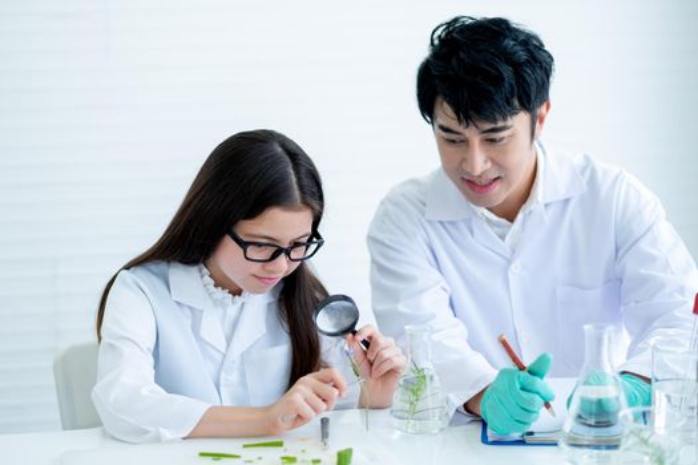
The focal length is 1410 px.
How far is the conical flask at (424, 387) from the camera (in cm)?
185.7
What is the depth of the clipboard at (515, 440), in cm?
181.8
